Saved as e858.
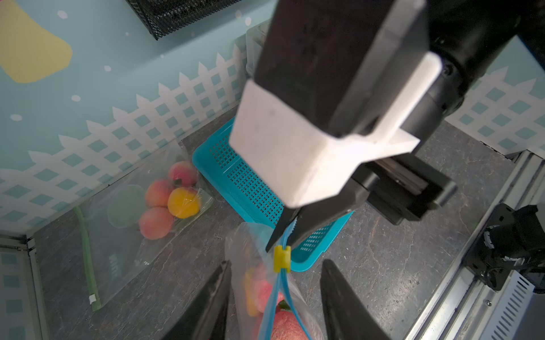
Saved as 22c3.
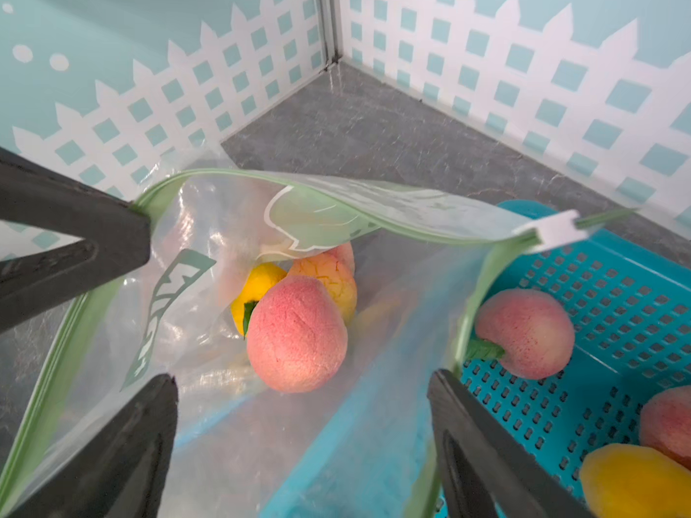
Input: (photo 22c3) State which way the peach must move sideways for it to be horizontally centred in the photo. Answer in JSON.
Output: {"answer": "left"}
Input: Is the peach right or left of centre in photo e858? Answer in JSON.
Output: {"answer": "left"}
